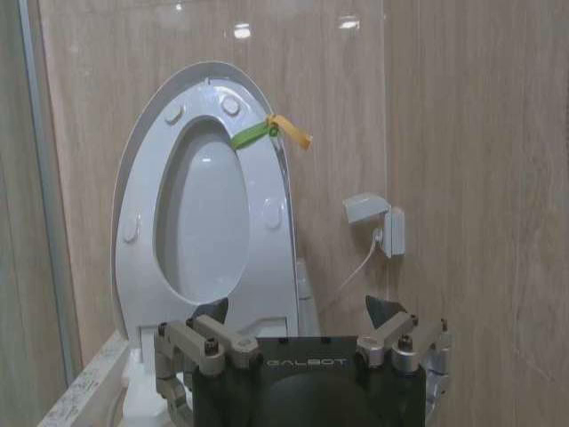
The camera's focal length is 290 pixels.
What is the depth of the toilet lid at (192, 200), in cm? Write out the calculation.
Physical size ~ 36.9 cm
Edges: (113, 208), (288, 192)
Apparent size = sqrt((288 - 113)**2 + (208 - 192)**2) = 176 px
Depth = focal length * physical size / apparent size = 290 * 36.9 / 176 = 60.8 cm
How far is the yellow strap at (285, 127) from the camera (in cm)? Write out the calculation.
Physical size ~ 9.7 cm
Edges: (268, 116), (309, 143)
Apparent size = sqrt((309 - 268)**2 + (143 - 116)**2) = 49 px
Depth = focal length * physical size / apparent size = 290 * 9.7 / 49 = 57.4 cm
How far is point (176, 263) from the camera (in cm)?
63.1
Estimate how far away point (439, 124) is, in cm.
56.9
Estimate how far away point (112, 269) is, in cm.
58.7
